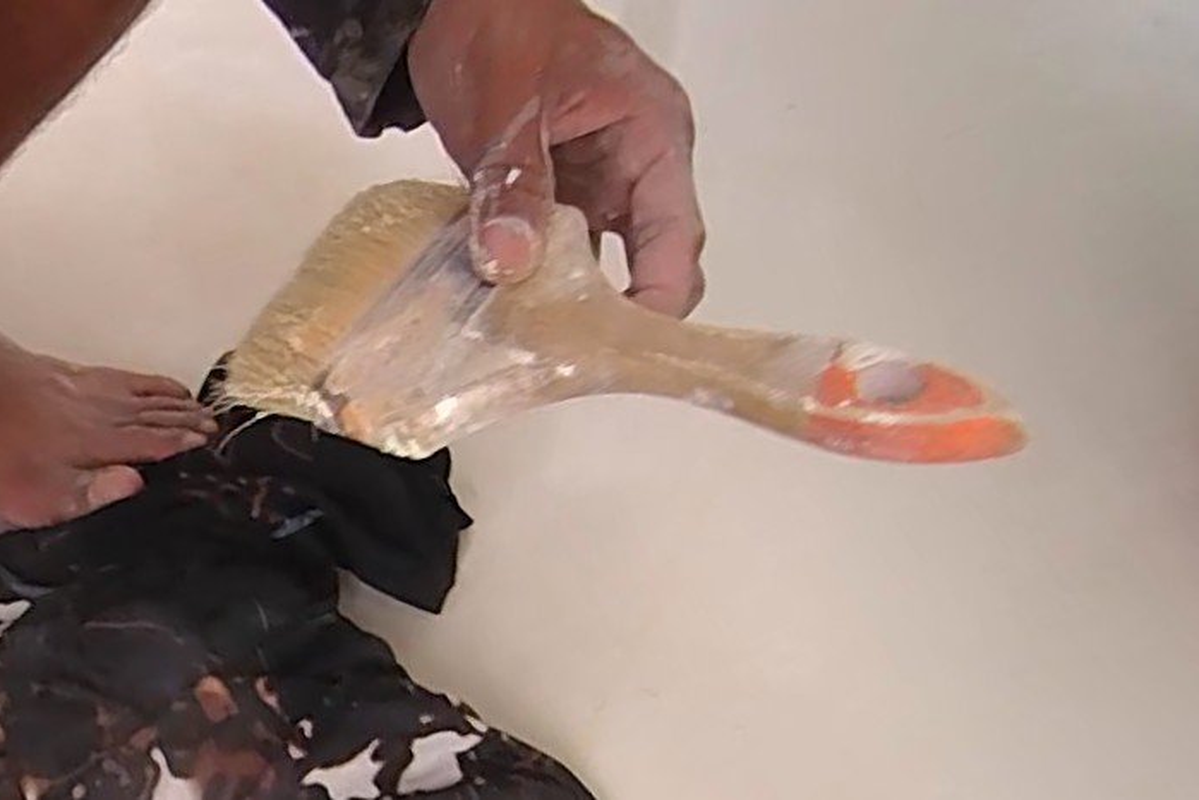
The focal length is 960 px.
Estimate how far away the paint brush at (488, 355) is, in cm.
26.4
